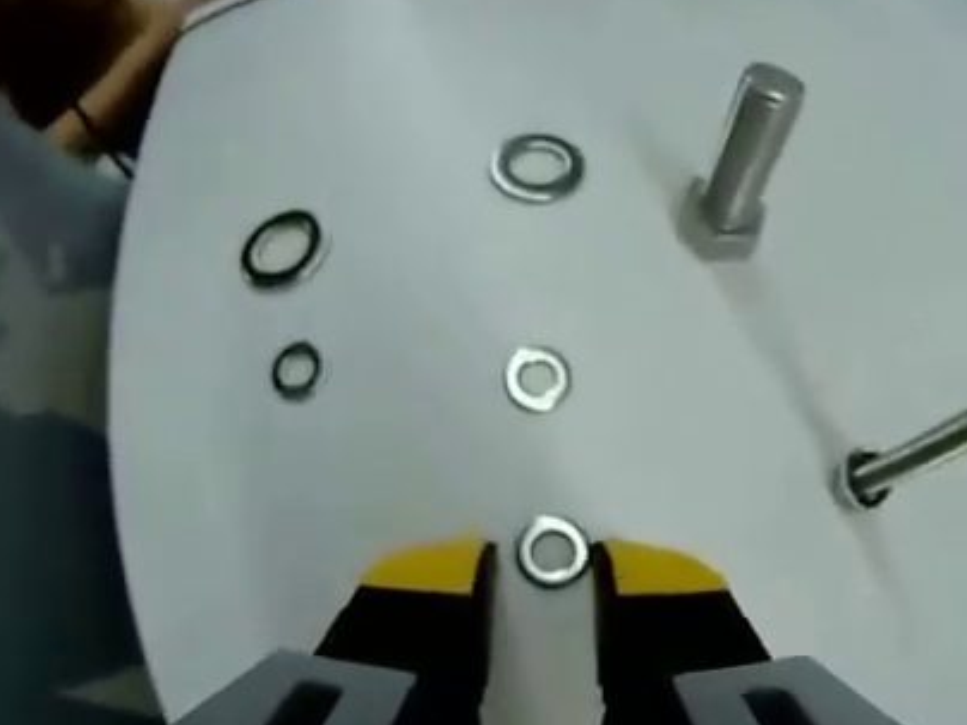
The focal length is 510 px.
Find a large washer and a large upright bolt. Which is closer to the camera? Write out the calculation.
Large washer: pixel (537, 168), depth ≈ 18.9 cm
Large upright bolt: pixel (747, 156), depth ≈ 13.5 cm
Compare the depths: 13.5 < 18.9
Closer: large upright bolt
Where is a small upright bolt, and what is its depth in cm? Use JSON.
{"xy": [920, 451], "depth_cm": 9.5}
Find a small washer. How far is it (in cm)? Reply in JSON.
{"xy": [554, 553], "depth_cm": 12.3}
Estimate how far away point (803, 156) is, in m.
0.196
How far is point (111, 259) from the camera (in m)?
0.191
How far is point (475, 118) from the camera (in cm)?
20.5
